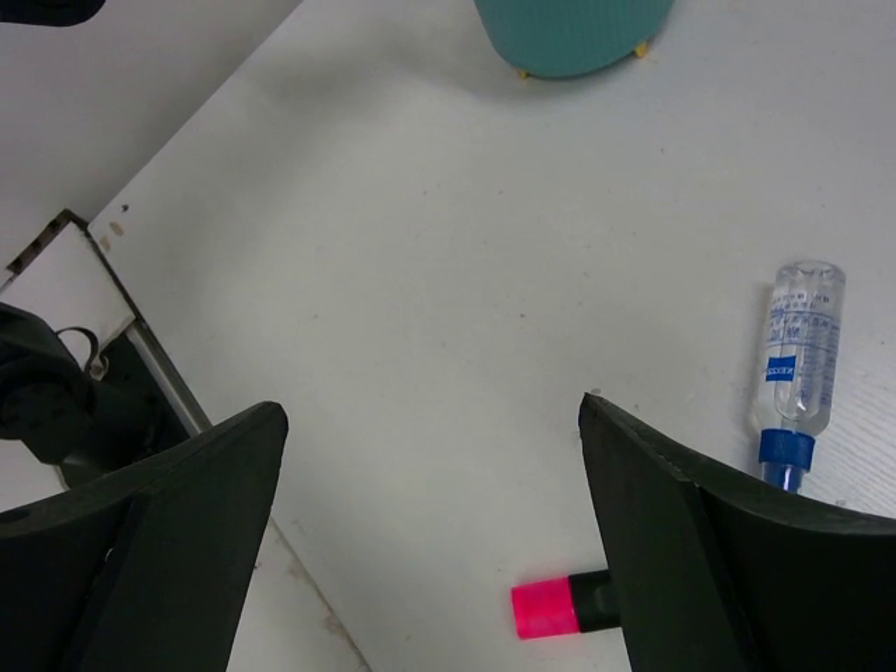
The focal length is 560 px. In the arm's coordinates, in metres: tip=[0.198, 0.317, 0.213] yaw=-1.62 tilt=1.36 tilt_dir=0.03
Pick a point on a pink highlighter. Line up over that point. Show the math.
Pink highlighter: pixel (577, 602)
Where the gripper would land: (565, 517)
Error right in the picture ≈ 0.004 m
Error up in the picture ≈ -0.044 m
Picture right, in the arm's axes = (cos(yaw), sin(yaw)) = (cos(-1.62), sin(-1.62)) = (-0.049, -0.999)
Picture up, in the arm's axes = (-sin(yaw), cos(yaw)) = (0.999, -0.049)
Move = error right × picture right + error up × picture up = 0.004 × (-0.049, -0.999) + (-0.044) × (0.999, -0.049) = (-0.044, -0.002) m
New position = tip + move = (0.198, 0.317) + (-0.044, -0.002) = (0.154, 0.315) m
Distance to move = √((-0.044)² + (-0.002)²) = 0.044 m
Lined up before the move (within 0.02 m)? 0.044 ≥ 0.02, so no
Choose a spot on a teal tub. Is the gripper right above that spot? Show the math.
Teal tub: pixel (549, 38)
Where the gripper would land: (565, 517)
Error right in the picture ≈ 0.033 m (as if seen from straight overhead; perspective puts the point's pixel left of the landing spot)
Error up in the picture ≈ 0.301 m
Picture right, in the arm's axes = (cos(yaw), sin(yaw)) = (cos(-1.62), sin(-1.62)) = (-0.049, -0.999)
Picture up, in the arm's axes = (-sin(yaw), cos(yaw)) = (0.999, -0.049)
Move = error right × picture right + error up × picture up = 0.033 × (-0.049, -0.999) + 0.301 × (0.999, -0.049) = (0.299, -0.048) m
New position = tip + move = (0.198, 0.317) + (0.299, -0.048) = (0.497, 0.269) m
Distance to move = √(0.299² + (-0.048)²) = 0.303 m
Lined up (within 0.02 m)? 0.303 ≥ 0.02, so no
